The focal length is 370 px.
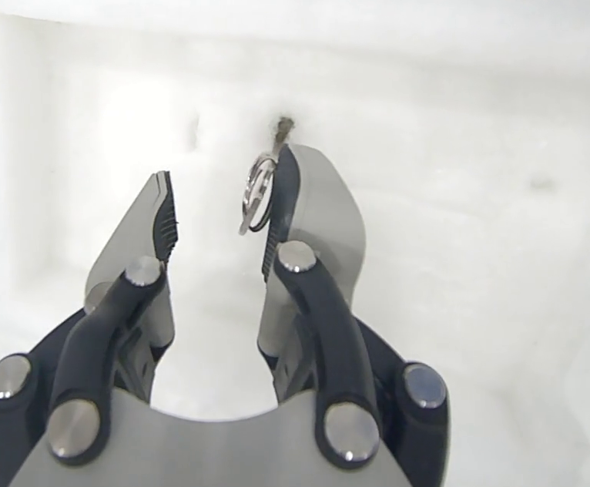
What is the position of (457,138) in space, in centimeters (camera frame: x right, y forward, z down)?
(5.8, 13.9, -3.8)

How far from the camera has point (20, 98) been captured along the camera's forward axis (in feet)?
0.389

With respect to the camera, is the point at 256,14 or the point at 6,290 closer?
the point at 256,14

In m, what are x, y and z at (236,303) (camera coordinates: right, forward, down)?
(-0.028, 0.172, 0.028)

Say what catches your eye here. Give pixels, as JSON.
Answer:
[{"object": "key", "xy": [261, 184]}]

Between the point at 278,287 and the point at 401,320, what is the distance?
3.89 inches

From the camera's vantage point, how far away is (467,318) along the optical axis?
0.168 meters

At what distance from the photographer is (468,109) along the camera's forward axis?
0.438 ft

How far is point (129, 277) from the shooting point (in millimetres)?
85

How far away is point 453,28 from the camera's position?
0.100 m

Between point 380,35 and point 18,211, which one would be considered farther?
point 18,211

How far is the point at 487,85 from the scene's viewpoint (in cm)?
12.9

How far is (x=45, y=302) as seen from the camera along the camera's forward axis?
6.19 inches

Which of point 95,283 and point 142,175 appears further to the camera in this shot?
point 142,175

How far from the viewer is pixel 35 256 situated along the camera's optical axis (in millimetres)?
154

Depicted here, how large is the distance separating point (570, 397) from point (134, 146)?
0.700ft

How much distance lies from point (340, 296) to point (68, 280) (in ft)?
0.467
